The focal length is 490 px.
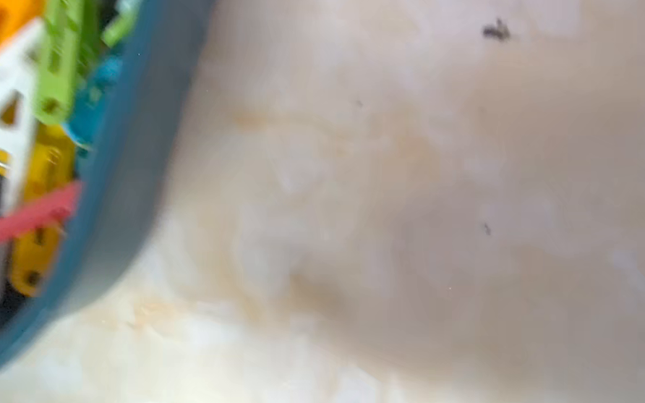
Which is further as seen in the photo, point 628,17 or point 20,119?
point 628,17

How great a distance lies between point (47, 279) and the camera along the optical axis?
101mm

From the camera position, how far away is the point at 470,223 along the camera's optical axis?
0.528 feet

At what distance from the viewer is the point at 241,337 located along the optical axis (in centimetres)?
16.1

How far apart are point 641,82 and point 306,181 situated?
105mm

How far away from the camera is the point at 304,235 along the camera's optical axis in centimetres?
16.3

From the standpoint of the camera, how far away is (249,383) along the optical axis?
159 millimetres

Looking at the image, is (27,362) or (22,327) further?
(27,362)

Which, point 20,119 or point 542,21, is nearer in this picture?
point 20,119

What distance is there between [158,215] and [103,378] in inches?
2.23

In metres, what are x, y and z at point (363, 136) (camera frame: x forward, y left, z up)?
(0.165, -0.012, 0.020)

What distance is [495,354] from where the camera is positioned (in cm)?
15.7

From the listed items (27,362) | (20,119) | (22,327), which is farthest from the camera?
(27,362)

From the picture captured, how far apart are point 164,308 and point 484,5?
14.3cm

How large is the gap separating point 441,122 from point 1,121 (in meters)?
0.142

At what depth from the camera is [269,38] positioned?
169 millimetres

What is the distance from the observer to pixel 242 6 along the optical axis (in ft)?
0.561

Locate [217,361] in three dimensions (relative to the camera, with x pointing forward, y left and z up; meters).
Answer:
(0.160, 0.036, -0.050)

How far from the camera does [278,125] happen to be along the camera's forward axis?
166 mm

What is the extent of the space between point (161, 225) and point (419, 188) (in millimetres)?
88

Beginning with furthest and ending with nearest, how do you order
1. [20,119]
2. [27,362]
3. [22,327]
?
[27,362]
[20,119]
[22,327]

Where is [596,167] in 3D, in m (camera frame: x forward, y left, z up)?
(0.161, -0.081, 0.010)

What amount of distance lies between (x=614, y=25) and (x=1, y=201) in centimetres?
20.9
